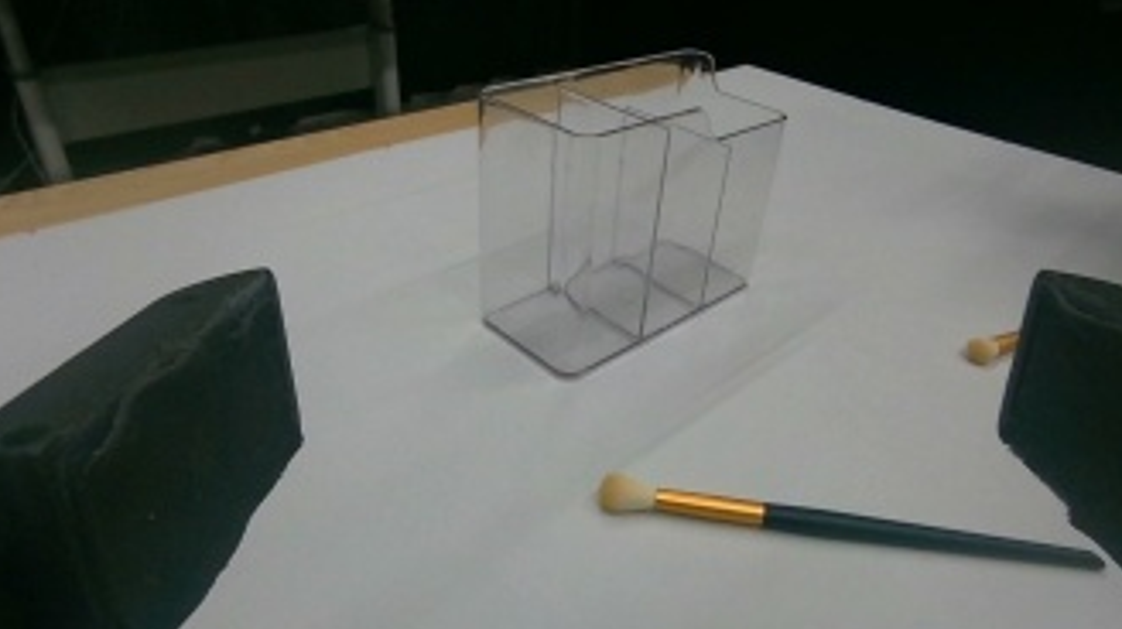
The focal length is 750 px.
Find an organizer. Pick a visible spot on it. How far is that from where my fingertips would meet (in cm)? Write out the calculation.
Where the fingertips would meet: pixel (631, 296), depth ≈ 10.8 cm
Organizer: pixel (631, 155), depth ≈ 25.9 cm
Ahead = object depth − fingertip depth = 25.9 − 10.8 = 15.1 cm
Right of the fingertips ≈ 0.6 cm
Down from the fingertips ≈ -5.6 cm
Total distance = √(ahead² + right² + down²) = √(15.1² + 0.6² + (-5.6)²) = 16.1 cm
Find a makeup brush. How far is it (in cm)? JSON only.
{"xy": [627, 497], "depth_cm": 24.1}
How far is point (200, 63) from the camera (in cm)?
162.3
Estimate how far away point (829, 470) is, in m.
0.267
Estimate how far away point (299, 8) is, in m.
1.966
